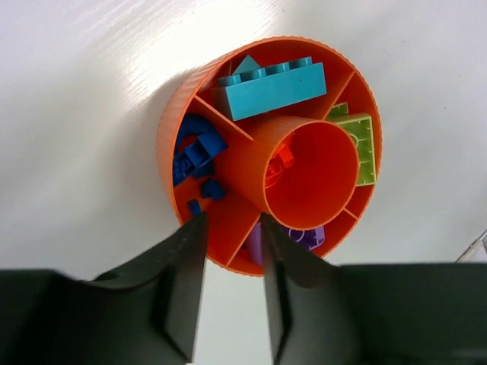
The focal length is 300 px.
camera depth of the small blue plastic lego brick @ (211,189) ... 23cm
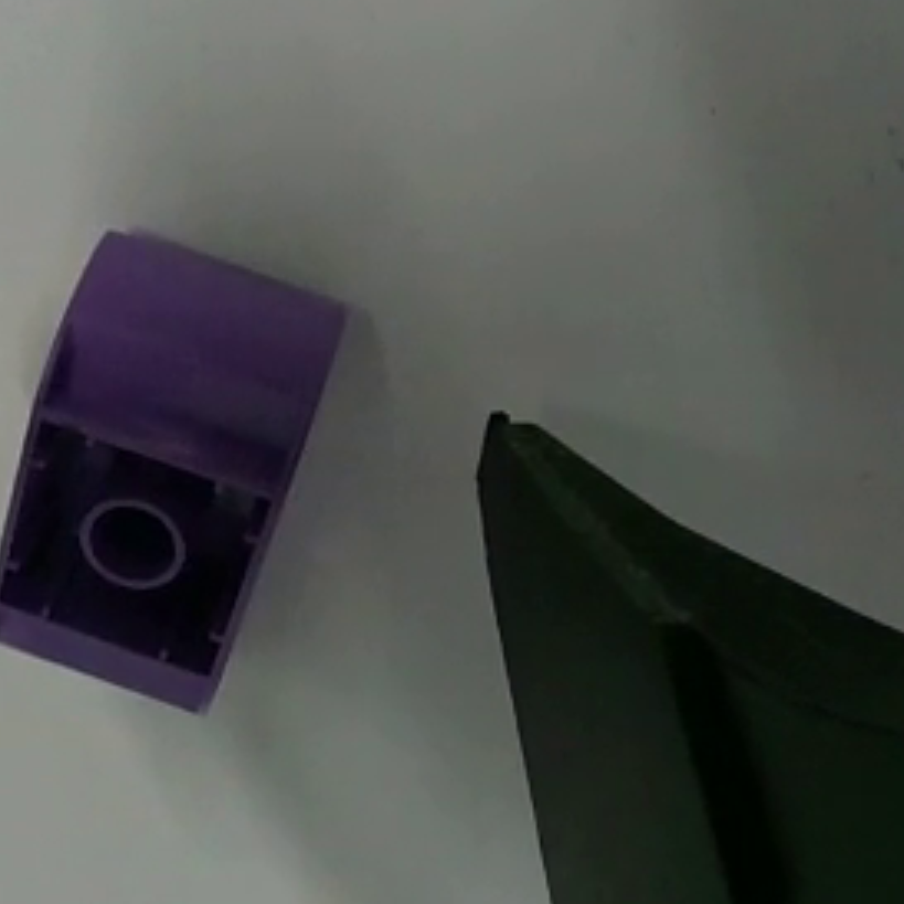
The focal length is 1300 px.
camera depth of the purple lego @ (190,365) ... 15cm
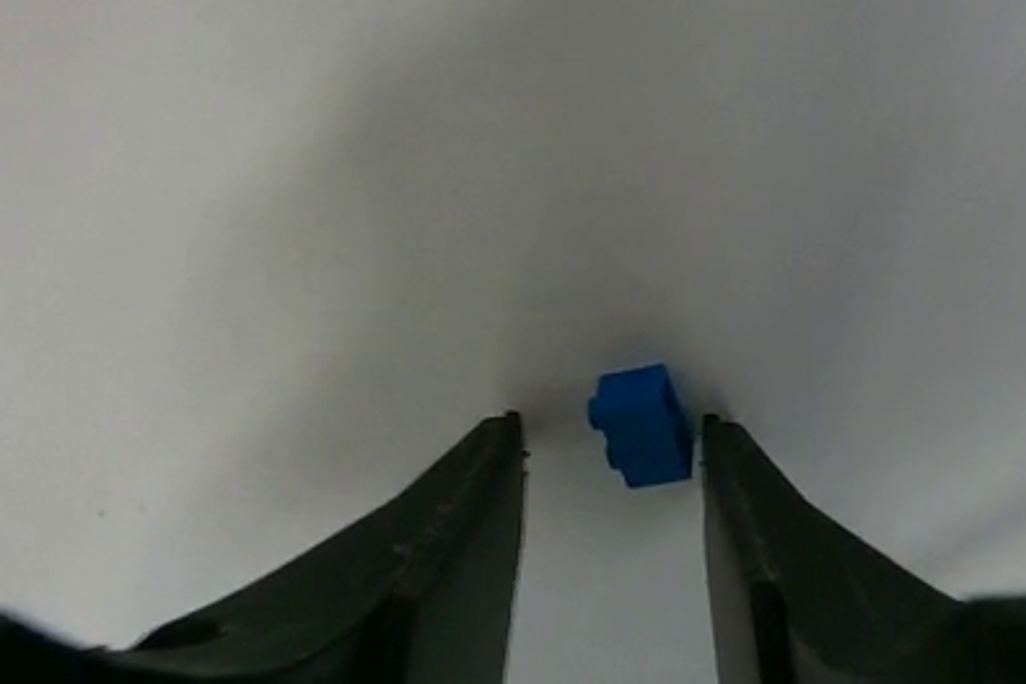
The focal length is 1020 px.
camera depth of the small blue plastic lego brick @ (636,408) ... 14cm
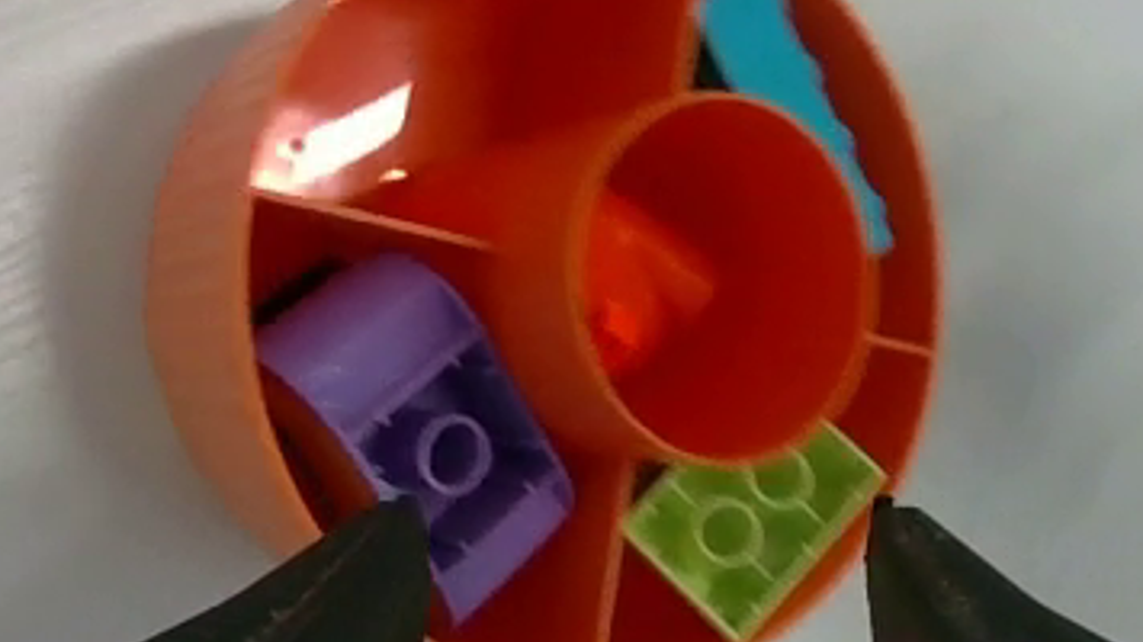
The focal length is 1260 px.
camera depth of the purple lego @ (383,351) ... 20cm
